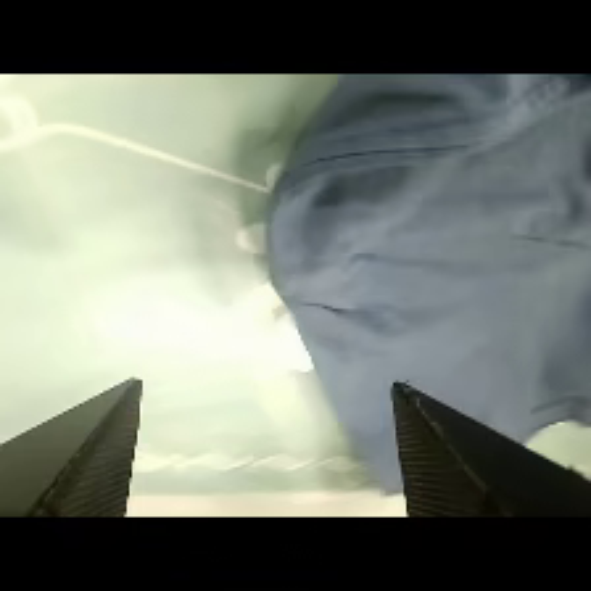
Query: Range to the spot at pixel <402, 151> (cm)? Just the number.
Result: 20.7
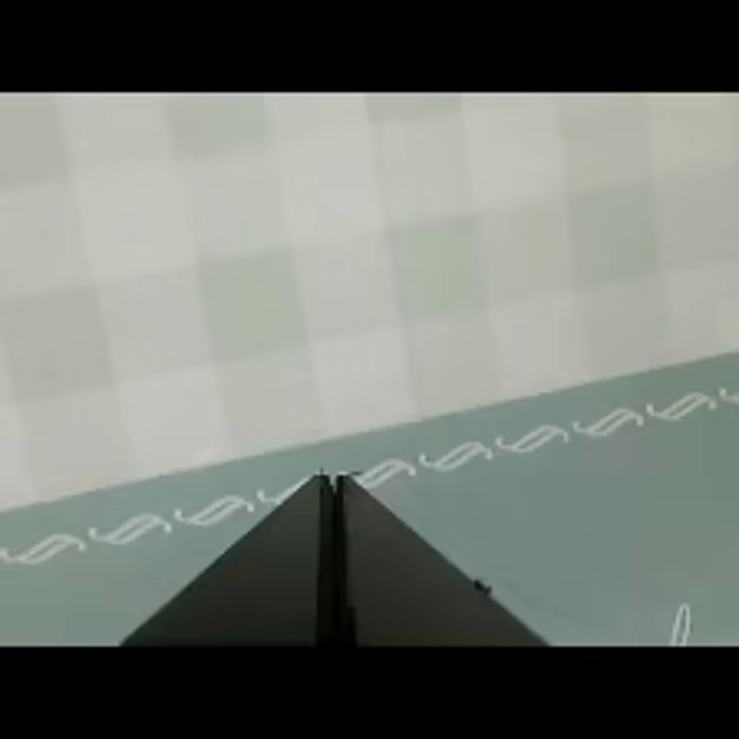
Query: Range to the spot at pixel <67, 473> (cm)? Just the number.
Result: 31.6
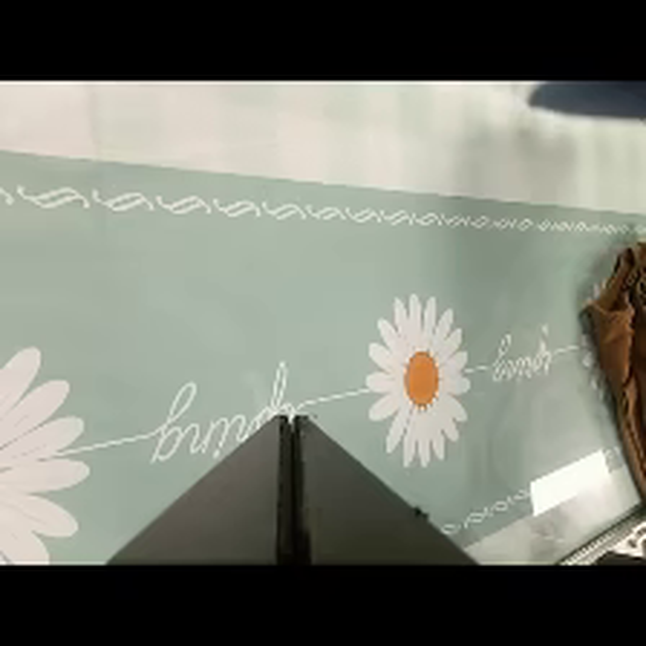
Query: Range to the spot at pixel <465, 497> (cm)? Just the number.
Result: 51.2
